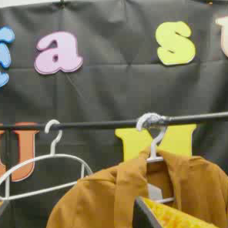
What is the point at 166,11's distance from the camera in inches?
39.33

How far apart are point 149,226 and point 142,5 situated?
3.546 feet

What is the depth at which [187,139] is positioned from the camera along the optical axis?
0.924 metres

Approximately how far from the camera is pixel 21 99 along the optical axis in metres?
0.956

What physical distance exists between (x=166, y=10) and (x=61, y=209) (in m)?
0.998

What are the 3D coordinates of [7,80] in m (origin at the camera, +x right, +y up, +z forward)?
(-0.448, 0.159, 0.959)

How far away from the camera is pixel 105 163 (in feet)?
3.069

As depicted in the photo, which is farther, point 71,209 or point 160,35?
point 160,35

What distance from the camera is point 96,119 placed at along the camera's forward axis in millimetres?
955

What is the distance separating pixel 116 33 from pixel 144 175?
795mm

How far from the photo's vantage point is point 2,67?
96.5cm

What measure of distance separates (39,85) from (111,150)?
414 mm

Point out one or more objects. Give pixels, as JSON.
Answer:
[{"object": "empty hanger", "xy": [38, 176]}, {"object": "rail", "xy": [201, 117]}]

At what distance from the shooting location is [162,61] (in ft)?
3.209

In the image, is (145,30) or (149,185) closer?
(149,185)

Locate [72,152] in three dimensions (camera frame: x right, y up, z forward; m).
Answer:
(-0.157, -0.170, 0.937)

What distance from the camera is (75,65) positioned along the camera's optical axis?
3.186 ft

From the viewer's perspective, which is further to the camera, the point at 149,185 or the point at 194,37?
the point at 194,37
